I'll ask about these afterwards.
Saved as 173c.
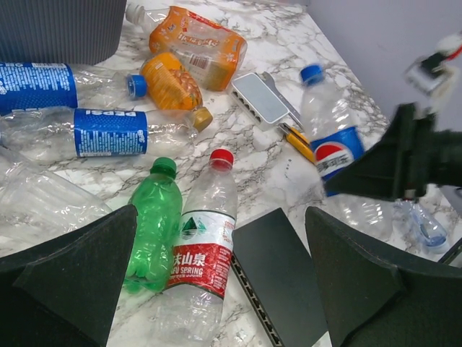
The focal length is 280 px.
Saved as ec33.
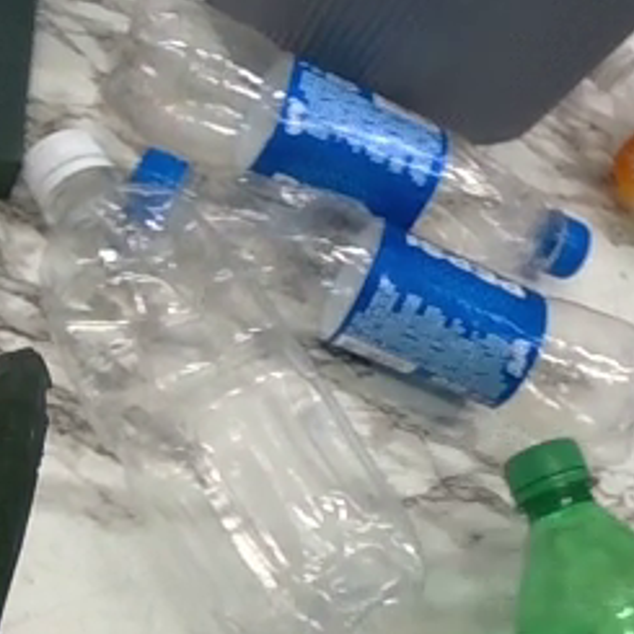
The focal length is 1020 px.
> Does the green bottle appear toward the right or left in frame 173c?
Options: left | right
left
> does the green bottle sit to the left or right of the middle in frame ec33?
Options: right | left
right
